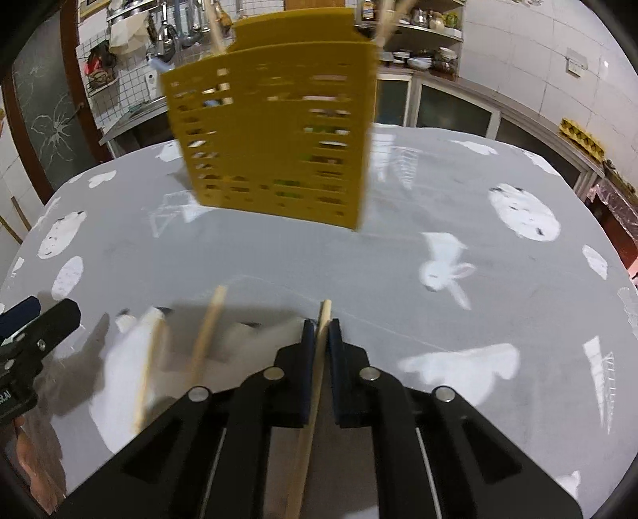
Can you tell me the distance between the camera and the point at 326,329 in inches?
4.98

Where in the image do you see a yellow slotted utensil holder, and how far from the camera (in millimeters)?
(278, 139), 142 millimeters

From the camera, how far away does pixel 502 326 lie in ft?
0.41

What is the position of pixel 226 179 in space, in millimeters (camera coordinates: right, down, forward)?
(-74, -65, 178)

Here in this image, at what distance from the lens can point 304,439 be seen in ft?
0.30

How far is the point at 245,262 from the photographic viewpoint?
16.3cm

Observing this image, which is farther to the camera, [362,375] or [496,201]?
[496,201]

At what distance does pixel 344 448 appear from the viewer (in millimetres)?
91

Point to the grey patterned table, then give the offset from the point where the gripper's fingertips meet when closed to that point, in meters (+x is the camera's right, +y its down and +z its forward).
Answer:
[398,279], offset (0.049, -0.025, 0.021)

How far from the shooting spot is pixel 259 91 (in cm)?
11.7

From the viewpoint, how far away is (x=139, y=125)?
0.67 metres

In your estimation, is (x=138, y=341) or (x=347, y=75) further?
(x=138, y=341)

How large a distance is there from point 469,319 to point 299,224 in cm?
13.8

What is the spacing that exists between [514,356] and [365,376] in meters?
0.12

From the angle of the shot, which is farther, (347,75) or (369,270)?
(369,270)

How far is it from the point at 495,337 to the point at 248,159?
204mm

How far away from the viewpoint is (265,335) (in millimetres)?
130

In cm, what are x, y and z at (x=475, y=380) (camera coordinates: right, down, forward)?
(8.8, 6.6, 10.6)

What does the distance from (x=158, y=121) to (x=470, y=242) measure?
3.504 feet
